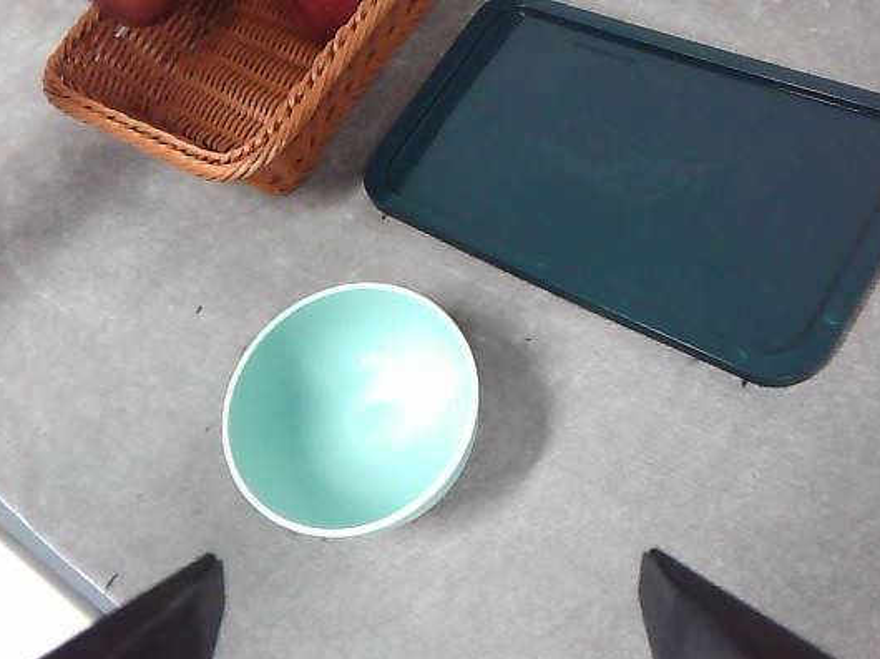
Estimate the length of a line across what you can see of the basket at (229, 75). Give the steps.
Actual span ≈ 18.8 cm
Edge pixels: (47, 97), (361, 97)
Span in the image = 361 - 47 = 314 px
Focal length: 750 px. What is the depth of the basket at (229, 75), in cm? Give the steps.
Depth = focal length * actual span / span in the image = 750 * 18.8 / 314 = 44.9 cm
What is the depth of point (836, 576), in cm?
30.6
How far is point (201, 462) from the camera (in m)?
0.406
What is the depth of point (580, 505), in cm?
34.4
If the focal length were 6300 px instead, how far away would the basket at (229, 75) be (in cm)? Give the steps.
Depth = focal length * actual span / span in the image = 6300 * 18.8 / 314 = 377.2 cm
